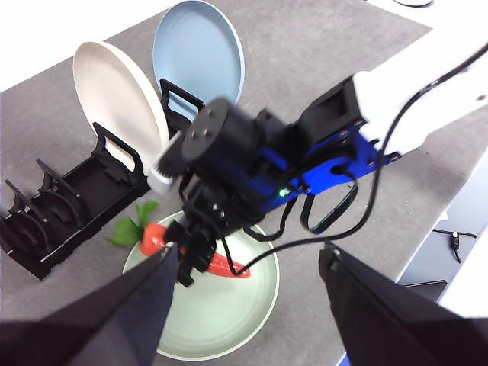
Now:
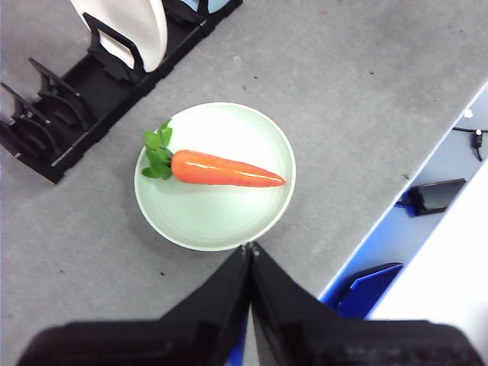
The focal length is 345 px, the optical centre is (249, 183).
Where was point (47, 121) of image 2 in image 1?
[44, 220]
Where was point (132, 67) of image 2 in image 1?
[132, 170]
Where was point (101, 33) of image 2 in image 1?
[107, 140]
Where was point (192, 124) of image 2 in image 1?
hidden
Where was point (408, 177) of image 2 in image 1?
hidden
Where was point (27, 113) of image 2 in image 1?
[25, 208]
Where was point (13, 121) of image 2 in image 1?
[9, 215]
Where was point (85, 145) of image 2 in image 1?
[77, 241]
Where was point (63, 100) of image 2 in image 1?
[62, 197]
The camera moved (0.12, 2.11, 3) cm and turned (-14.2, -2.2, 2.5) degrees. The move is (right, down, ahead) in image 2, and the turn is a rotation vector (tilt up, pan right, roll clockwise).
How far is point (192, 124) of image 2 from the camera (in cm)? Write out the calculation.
Same point in image 1: hidden, so can't triangulate
Depth ≈ 46.1 cm
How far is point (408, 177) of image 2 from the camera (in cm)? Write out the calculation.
Same point in image 1: hidden, so can't triangulate
Depth ≈ 43.6 cm
